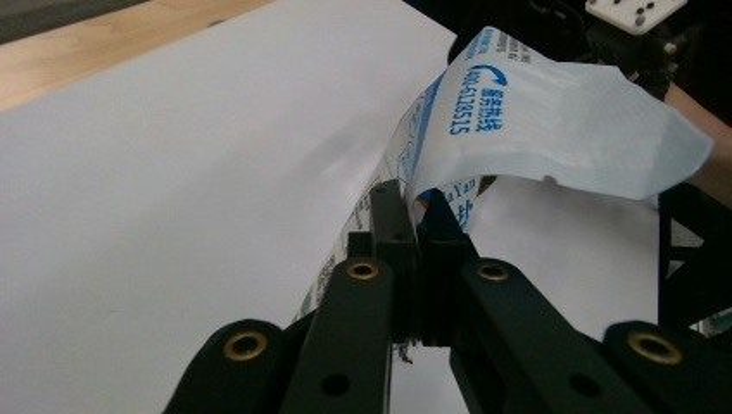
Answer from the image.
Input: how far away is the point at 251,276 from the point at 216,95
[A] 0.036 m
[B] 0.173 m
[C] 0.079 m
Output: B
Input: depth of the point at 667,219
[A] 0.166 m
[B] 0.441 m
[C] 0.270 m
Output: B
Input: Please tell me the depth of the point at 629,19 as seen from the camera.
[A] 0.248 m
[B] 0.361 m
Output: A
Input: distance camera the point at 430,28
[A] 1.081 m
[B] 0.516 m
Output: B
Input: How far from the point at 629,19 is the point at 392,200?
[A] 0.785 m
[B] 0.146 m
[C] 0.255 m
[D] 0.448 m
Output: C
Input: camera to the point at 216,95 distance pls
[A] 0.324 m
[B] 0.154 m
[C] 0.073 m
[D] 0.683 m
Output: A
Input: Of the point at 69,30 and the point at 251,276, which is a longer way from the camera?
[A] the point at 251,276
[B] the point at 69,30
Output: B
